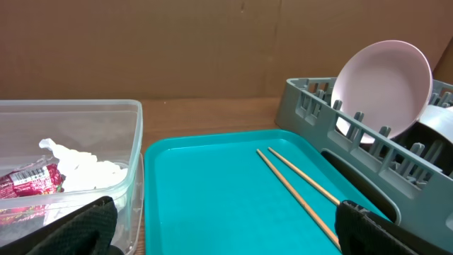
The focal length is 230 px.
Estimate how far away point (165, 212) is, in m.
0.289
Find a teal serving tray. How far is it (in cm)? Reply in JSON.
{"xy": [222, 209], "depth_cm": 30.3}
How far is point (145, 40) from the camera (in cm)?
52.3
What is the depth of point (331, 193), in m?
0.348
